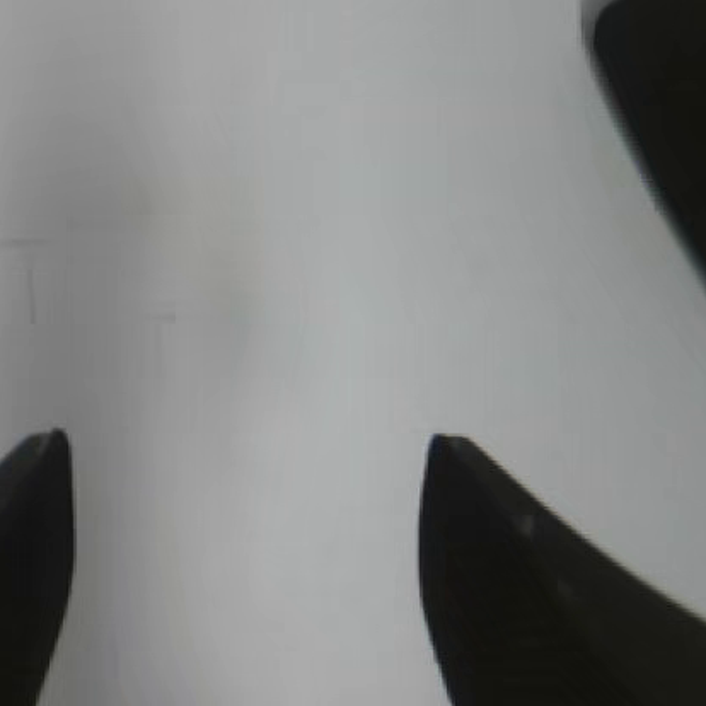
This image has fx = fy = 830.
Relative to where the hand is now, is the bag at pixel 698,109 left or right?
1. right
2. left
1
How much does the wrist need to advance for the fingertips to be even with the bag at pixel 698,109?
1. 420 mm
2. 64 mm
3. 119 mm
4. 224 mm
4
